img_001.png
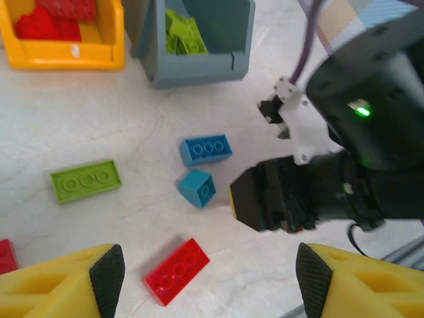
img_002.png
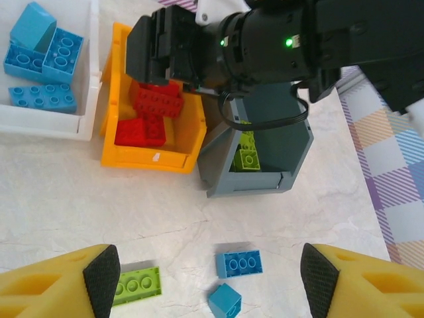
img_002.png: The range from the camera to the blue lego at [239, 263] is 35.3 centimeters.
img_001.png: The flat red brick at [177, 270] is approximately 3.3 centimeters in width.
